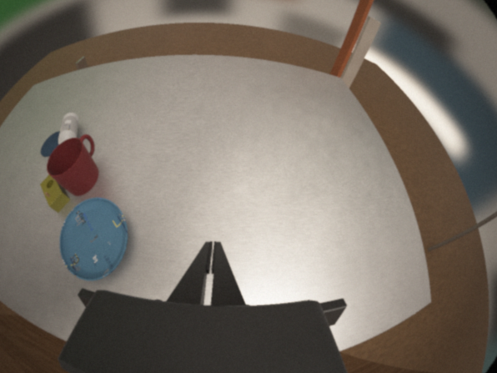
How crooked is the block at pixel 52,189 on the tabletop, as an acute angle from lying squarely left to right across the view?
34°
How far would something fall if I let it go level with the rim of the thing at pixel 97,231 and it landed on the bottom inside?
0.6 inches
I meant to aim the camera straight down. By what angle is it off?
32°
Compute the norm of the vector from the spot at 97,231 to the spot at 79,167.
4.6 inches
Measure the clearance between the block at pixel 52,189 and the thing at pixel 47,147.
4.2 inches
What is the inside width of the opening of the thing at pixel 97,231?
5.6 inches
